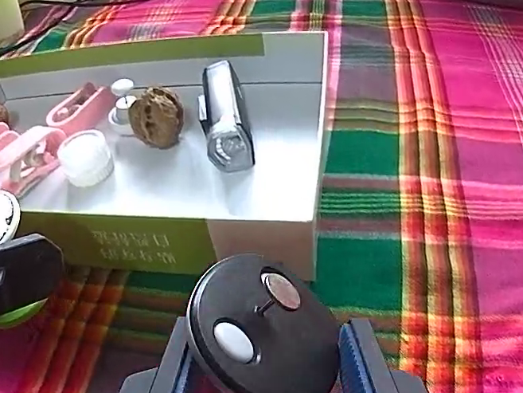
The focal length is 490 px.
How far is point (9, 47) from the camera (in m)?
0.402
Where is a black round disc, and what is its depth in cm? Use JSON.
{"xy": [286, 367], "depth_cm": 10.6}
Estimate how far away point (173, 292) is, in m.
0.194
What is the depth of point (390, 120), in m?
0.259
